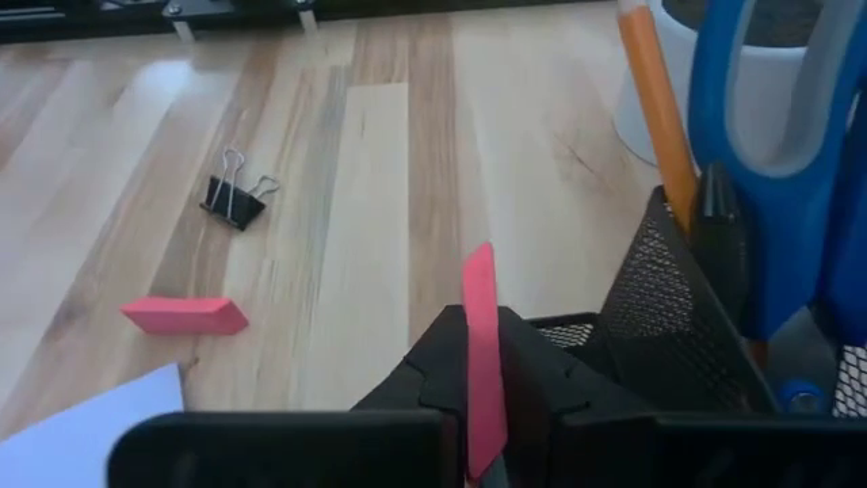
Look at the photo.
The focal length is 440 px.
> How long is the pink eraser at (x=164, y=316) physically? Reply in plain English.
The longest visible dimension of the pink eraser at (x=164, y=316) is 51 millimetres.
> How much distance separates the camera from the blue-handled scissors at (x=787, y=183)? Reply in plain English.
The blue-handled scissors at (x=787, y=183) appears at a camera distance of 93 millimetres.
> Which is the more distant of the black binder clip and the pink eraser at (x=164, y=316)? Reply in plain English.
Of the two, the black binder clip and the pink eraser at (x=164, y=316), the farther is the black binder clip.
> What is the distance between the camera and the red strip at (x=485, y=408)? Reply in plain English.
The range from the camera to the red strip at (x=485, y=408) is 83 millimetres.
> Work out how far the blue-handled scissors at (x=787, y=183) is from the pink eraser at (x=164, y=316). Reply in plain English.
Taking depth into account, the blue-handled scissors at (x=787, y=183) and the pink eraser at (x=164, y=316) are 222 millimetres apart.
